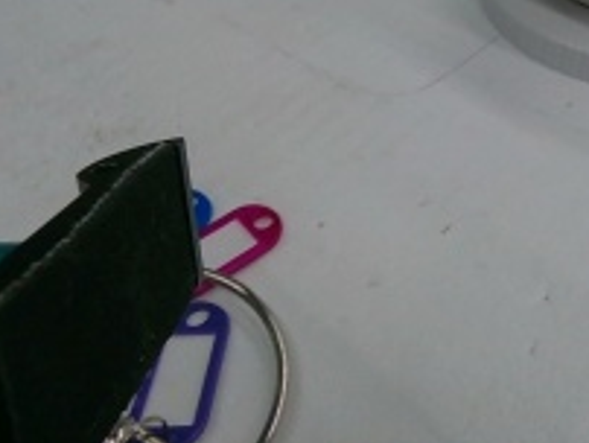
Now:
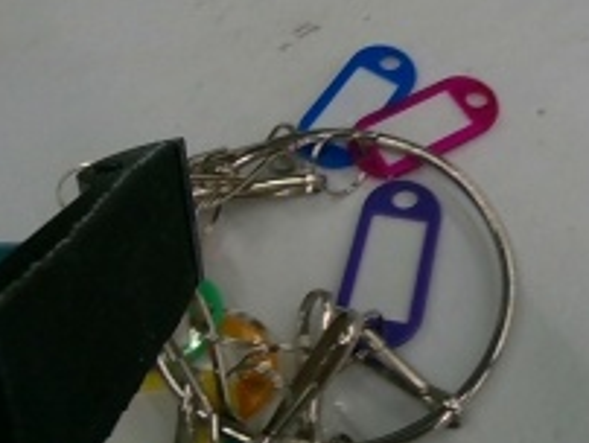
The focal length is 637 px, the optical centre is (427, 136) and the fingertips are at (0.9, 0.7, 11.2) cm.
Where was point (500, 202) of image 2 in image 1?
[280, 306]
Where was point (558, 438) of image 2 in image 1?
out of view
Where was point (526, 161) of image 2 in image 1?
[305, 268]
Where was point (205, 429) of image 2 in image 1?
out of view
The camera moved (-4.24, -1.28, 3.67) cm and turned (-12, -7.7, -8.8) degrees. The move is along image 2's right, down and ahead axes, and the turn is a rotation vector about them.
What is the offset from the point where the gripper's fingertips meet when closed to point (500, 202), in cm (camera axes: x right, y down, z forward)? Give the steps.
Match in image 1: (280, 306)
Lens distortion: small
Corrected for the turn = (280, 306) rotated by (12, 7.7, 8.8) degrees = (358, 150)
Shift in x = 358 − 500 = -142 px
Pixels from centre = 358 − 427 = -69 px
Depth = (focal length × move right − pixels from centre × move ahead) / shift = (637 × (-4.24) − (-69) × 3.67) / (-142) = (-2700.88 − (-253.23)) / (-142) = -2447.65 / (-142) = 17.2 cm
Right of the camera = (x − centre x) × depth / focal length = (500 − 427) × 17.2 / 637 = 2.0 cm
Down from the camera = (y − centre y) × depth / focal length = (202 − 136) × 17.2 / 637 = 1.8 cm
Offset = (right, down, depth) − fingertips = (2.0, 1.8, 17.2) − (0.9, 0.7, 11.2) = (1.1, 1.1, 6.0) cm
Would the fingertips close on that exact spot? no
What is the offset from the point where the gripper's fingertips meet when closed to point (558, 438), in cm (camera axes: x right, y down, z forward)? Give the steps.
Match in image 1: out of view, so can't triangulate
Depth by eye ≈ 13.8 cm
Right of the camera = (x − centre x) × depth / focal length = (558 − 427) × 13.8 / 637 = 2.8 cm
Down from the camera = (y − centre y) × depth / focal length = (438 − 136) × 13.8 / 637 = 6.5 cm
Offset = (right, down, depth) − fingertips = (2.8, 6.5, 13.8) − (0.9, 0.7, 11.2) = (1.9, 5.8, 2.6) cm
Would the fingertips close on that exact spot? no
